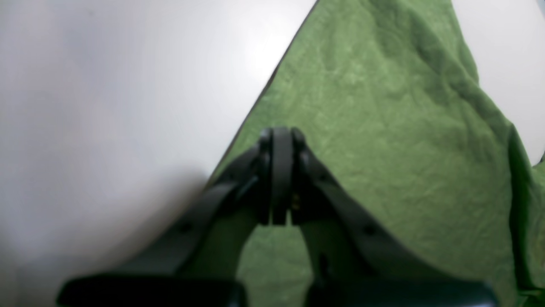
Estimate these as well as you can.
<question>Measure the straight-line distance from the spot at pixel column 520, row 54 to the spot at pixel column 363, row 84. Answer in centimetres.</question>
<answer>about 25.2 cm</answer>
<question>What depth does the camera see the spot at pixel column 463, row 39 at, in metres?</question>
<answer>about 0.256 m</answer>
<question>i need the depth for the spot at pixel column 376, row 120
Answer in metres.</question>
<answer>about 0.225 m</answer>
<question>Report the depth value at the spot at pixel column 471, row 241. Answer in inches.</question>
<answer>about 10.9 in</answer>
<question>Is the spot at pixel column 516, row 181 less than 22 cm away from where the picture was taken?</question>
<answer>no</answer>
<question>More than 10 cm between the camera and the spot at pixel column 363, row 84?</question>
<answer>yes</answer>
